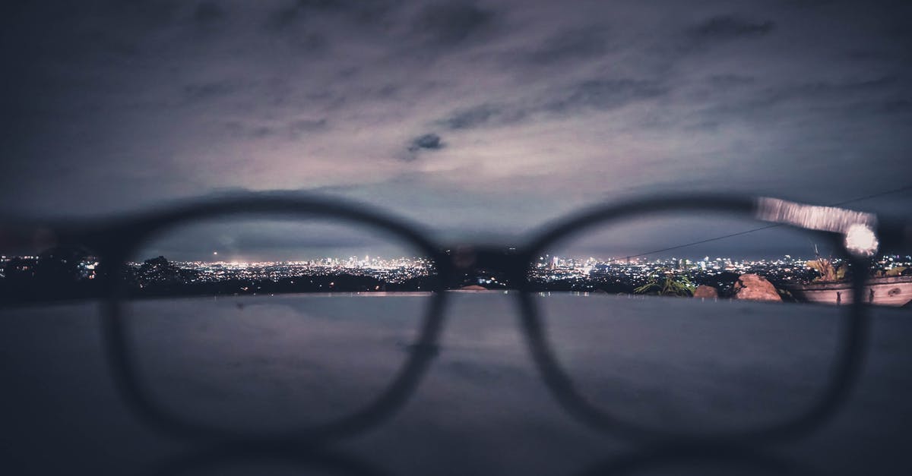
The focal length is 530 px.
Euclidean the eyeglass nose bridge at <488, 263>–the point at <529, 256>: 1.0 cm.
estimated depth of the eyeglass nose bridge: 11.0 cm.
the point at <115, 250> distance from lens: 8.9 cm.
